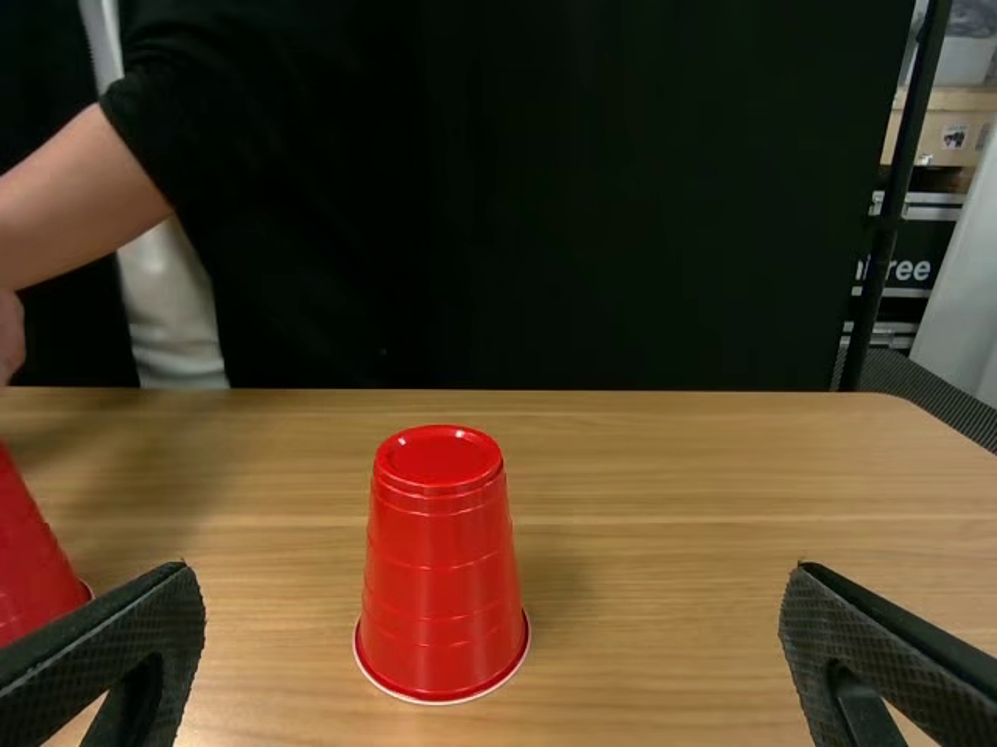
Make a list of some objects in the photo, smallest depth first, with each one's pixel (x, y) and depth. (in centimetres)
black curtain: [77, 332], 65.3 cm
black curtain: [594, 193], 82.9 cm
black metal pole: [933, 28], 93.2 cm
cardboard box: [958, 123], 202.7 cm

